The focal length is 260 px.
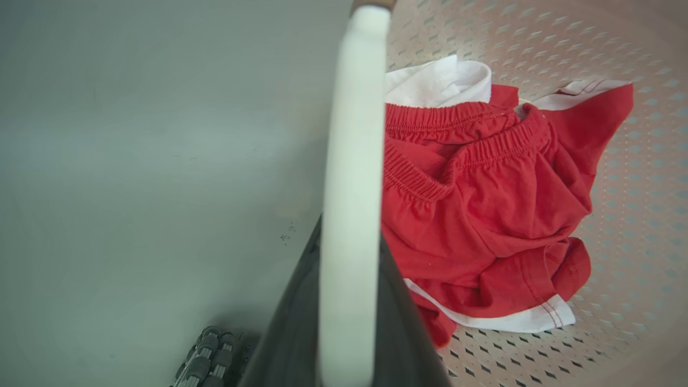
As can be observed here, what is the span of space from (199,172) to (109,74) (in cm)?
15.7

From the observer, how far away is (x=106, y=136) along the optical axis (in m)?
0.307

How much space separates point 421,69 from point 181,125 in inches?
11.68

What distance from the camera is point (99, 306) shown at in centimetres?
32.1

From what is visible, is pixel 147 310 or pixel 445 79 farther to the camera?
pixel 147 310

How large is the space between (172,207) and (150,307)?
0.138 metres

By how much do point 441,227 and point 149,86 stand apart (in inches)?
14.71

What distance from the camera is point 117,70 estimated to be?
0.304m

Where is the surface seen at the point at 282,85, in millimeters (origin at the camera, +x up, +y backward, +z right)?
(163, -351, -83)

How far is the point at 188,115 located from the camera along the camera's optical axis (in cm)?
32.3

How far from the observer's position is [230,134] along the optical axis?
0.336 m

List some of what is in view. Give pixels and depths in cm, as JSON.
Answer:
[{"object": "white garment", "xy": [441, 80], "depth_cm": 17.0}]

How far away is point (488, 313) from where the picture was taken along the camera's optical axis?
0.184 meters

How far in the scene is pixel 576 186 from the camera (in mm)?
177

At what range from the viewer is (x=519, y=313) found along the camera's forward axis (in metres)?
0.186

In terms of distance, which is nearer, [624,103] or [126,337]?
[624,103]

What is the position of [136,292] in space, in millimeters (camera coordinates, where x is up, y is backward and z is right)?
(-113, -329, -269)

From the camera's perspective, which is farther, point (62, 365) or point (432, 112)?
point (62, 365)
